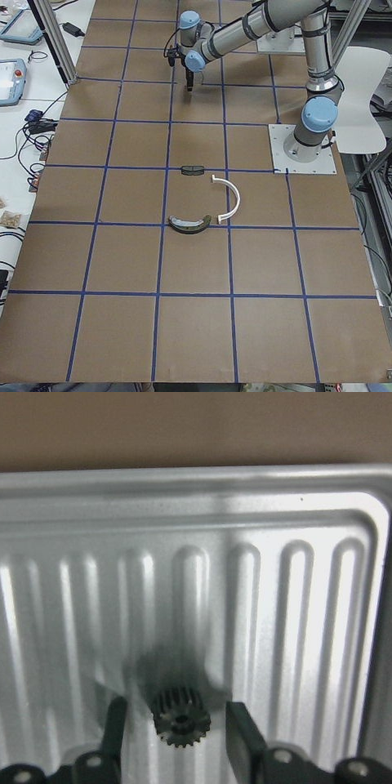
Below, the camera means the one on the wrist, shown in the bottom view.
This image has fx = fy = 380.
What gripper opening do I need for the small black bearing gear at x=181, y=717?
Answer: In reality, the small black bearing gear at x=181, y=717 is 2.1 centimetres wide.
